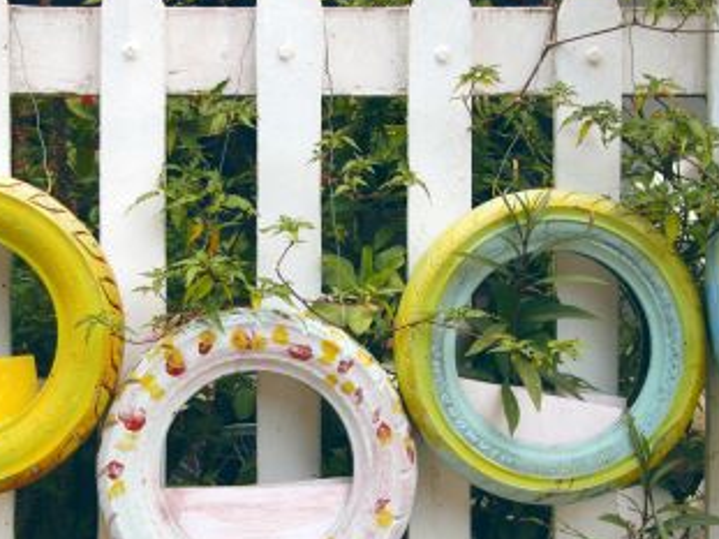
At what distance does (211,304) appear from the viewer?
256 cm

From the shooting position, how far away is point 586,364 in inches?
109

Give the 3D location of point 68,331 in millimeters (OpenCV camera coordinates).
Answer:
(-454, 97, 2557)

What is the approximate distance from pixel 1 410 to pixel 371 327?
612 millimetres

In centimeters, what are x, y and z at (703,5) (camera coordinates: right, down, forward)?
(57, -44, 274)

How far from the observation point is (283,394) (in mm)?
2733

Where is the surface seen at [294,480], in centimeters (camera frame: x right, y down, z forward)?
(-11, 35, 275)

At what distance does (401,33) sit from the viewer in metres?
2.71

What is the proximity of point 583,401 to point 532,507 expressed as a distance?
260mm

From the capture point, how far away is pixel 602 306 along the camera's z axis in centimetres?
277

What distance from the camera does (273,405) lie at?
2.73 m

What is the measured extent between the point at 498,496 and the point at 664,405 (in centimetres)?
32

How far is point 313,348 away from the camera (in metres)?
2.57

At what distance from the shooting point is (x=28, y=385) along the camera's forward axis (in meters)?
2.65

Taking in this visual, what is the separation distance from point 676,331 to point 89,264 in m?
0.94

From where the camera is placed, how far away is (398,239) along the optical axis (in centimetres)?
287

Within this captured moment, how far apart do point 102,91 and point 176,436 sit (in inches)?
25.3

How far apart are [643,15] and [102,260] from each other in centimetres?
98
